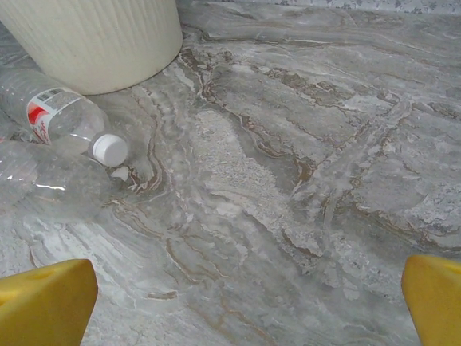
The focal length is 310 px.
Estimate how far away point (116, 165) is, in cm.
32.3
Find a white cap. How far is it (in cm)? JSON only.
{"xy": [110, 150], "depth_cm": 30.9}
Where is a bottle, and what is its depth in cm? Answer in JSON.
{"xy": [37, 180], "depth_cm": 27.0}
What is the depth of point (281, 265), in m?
0.255
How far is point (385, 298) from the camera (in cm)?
23.0
